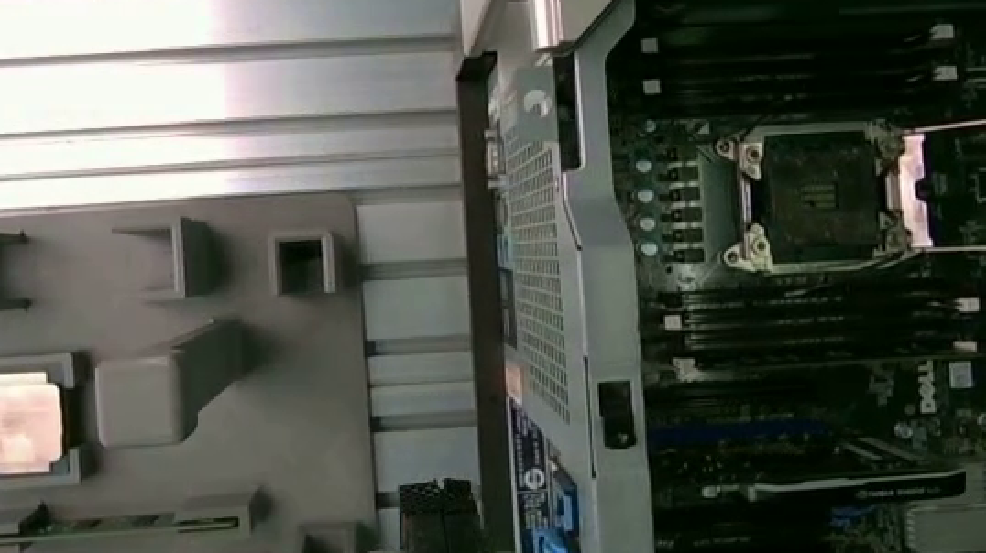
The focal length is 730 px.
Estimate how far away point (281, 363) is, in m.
0.374
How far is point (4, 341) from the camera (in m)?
0.371
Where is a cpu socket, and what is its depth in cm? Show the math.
Location: (816, 211)
Opposite edges: (808, 125), (817, 267)
Span in pixels = sqrt((817 - 808)^2 + (267 - 125)^2) = 142 px
Real span ≈ 7.2 cm
Depth = focal length * real span / span in pixels = 730 * 7.2 / 142 = 37.0 cm
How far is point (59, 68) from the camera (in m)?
0.383
